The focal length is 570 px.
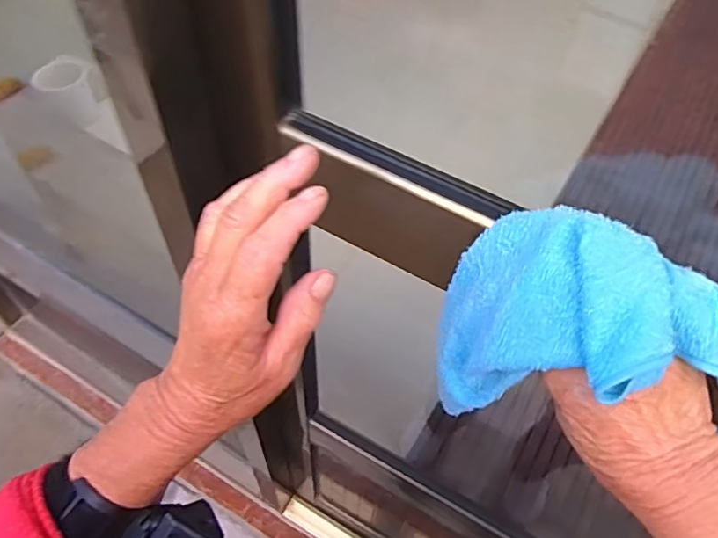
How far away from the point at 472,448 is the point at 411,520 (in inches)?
8.93

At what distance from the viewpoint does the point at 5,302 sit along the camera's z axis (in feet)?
4.583

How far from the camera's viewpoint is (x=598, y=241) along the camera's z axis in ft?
0.901

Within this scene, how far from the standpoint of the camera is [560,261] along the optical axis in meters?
0.283

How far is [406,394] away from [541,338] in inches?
51.00

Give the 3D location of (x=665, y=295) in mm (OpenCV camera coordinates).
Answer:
(144, 13, 263)

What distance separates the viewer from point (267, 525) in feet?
3.957

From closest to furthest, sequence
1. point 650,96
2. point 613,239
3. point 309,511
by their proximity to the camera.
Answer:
1. point 613,239
2. point 309,511
3. point 650,96

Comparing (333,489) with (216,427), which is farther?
(333,489)

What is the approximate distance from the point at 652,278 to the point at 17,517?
341mm

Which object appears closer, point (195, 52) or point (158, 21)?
point (158, 21)

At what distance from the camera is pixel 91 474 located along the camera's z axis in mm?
319

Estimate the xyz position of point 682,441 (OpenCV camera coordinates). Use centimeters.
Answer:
(16.2, 8.6, 28.0)

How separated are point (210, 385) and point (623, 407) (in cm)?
21.1

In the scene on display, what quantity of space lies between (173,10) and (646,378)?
319mm

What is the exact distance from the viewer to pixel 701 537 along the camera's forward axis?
0.867 feet

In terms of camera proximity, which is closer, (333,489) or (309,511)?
(333,489)

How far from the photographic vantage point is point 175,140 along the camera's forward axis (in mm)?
383

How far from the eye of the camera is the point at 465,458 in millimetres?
1344

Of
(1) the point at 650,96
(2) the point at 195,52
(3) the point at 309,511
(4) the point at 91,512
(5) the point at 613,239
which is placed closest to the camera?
(5) the point at 613,239

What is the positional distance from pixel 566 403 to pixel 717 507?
8.1cm

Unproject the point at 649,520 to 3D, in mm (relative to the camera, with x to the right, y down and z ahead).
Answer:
(147, 127, 283)

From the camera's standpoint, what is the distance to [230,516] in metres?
1.252
